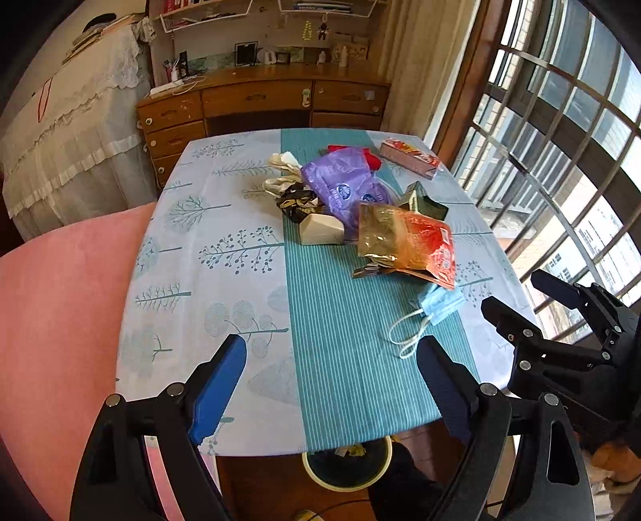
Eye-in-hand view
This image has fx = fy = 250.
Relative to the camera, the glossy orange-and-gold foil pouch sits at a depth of 0.311m.
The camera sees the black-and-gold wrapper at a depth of 0.345m.
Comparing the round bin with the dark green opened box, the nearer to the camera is the dark green opened box.
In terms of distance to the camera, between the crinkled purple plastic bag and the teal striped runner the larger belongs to the crinkled purple plastic bag.
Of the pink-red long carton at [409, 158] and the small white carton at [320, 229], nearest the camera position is the small white carton.
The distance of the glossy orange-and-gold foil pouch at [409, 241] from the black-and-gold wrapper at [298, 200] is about 0.167m.
